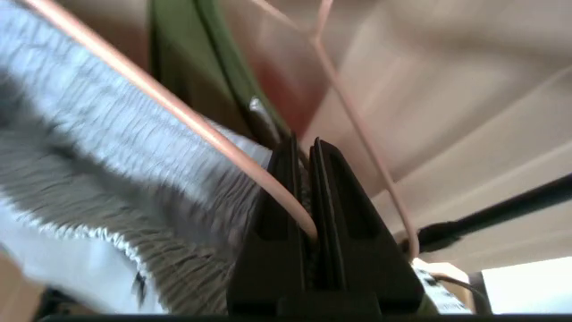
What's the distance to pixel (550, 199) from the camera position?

about 26.1 centimetres

